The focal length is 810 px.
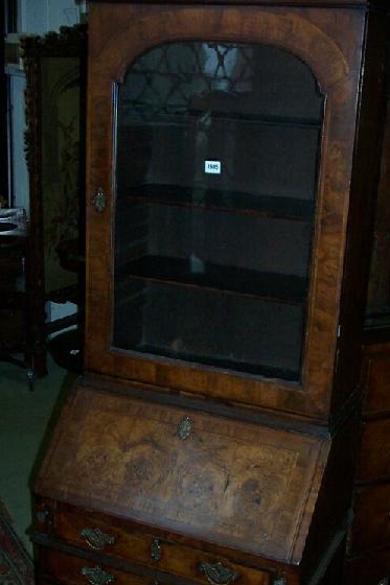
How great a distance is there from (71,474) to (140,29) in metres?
1.09

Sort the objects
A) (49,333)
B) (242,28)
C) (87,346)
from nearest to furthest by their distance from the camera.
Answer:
(242,28), (87,346), (49,333)

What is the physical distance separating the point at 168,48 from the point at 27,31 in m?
3.48

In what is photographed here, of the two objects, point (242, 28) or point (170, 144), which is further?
point (170, 144)

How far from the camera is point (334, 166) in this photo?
1.73m

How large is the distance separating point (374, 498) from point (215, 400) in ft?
2.56

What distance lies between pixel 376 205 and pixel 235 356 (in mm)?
582

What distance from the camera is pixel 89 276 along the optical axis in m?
2.05

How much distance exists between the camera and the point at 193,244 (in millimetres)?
2163

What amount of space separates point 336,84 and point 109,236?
66cm

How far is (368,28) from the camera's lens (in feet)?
5.44

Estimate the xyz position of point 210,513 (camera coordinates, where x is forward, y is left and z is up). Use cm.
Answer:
(189, -4, -52)

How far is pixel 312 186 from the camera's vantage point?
2061 millimetres

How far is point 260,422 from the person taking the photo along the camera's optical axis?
1.92 metres

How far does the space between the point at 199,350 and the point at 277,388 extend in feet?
0.86

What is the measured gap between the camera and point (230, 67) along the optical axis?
1985mm

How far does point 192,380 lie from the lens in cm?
198

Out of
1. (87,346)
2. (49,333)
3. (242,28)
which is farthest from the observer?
(49,333)

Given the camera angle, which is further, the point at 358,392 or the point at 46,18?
the point at 46,18

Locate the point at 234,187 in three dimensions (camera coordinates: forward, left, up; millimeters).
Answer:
(2137, -104, 274)

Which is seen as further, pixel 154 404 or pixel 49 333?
pixel 49 333

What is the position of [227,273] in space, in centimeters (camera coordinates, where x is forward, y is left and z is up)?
(213, -8, 5)

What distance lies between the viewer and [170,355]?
2.04 meters
